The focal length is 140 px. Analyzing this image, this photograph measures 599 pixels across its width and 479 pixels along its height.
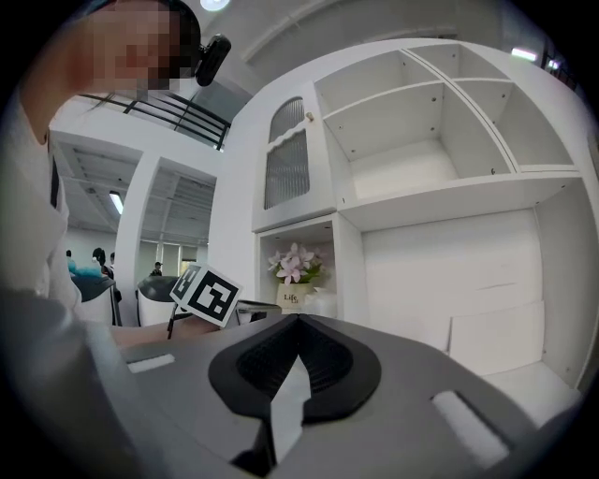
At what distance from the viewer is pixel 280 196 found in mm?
408

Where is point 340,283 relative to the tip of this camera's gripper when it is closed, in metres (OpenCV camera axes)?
(0.089, 0.034, 0.173)

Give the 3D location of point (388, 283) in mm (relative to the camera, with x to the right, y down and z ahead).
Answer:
(294, 139, 415)

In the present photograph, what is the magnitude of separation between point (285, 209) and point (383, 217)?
0.260m

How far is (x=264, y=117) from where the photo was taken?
1116 millimetres

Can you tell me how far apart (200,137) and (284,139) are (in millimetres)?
2309

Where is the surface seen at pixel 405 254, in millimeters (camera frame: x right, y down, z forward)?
(342, 42, 396)

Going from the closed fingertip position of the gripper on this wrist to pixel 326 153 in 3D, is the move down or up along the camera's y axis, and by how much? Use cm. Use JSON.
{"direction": "up", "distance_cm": 27.6}

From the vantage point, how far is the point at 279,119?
1.599 ft

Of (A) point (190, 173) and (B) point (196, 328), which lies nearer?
(B) point (196, 328)

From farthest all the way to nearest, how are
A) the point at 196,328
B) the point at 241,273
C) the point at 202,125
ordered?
the point at 202,125, the point at 241,273, the point at 196,328

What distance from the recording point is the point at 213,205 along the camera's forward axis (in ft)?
4.972

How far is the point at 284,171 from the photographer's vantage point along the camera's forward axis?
0.411 m

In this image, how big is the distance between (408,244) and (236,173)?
4.746 ft

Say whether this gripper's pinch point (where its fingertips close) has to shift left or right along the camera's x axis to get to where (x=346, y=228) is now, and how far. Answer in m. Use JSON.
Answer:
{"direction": "right", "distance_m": 0.123}

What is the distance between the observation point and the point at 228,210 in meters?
1.194

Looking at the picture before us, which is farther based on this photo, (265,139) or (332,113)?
(265,139)

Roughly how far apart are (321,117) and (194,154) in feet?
6.109

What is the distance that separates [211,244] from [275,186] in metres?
1.306

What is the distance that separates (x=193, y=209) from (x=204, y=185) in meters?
0.948

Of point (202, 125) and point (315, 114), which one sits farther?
point (202, 125)

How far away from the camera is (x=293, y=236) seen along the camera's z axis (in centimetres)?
45.0

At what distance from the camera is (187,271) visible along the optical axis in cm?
17.5

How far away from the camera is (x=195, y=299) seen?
145 mm

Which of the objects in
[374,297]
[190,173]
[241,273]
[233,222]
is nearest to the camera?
[374,297]

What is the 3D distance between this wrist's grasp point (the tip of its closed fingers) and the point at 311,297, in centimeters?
23.5

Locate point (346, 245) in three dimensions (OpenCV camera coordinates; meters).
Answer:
(0.109, 0.009, 0.322)
